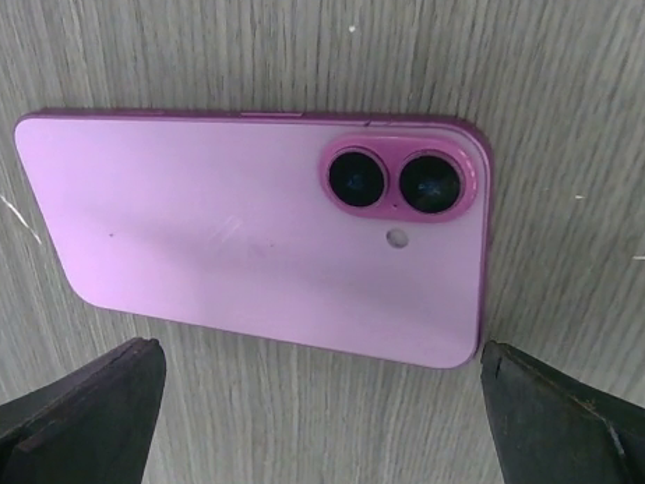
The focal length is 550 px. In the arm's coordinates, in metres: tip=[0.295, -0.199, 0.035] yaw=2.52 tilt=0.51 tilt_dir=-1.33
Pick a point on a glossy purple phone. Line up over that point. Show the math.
Glossy purple phone: at (313, 230)
Going straight down, the gripper lands at: (346, 316)
Error right in the picture ≈ -0.010 m
Error up in the picture ≈ 0.027 m
Picture right, in the arm's axes = (cos(yaw), sin(yaw)) = (cos(2.52), sin(2.52)) = (-0.813, 0.582)
Picture up, in the arm's axes = (-sin(yaw), cos(yaw)) = (-0.582, -0.813)
Move = error right · picture right + error up · picture up = -0.010 · (-0.813, 0.582) + 0.027 · (-0.582, -0.813) = (-0.008, -0.028) m
New position = tip + move = (0.295, -0.199) + (-0.008, -0.028) = (0.287, -0.227) m
Length of the move = √((-0.008)² + (-0.028)²) = 0.029 m
Lined up before moving (within 0.02 m)? 0.029 ≥ 0.02, so no
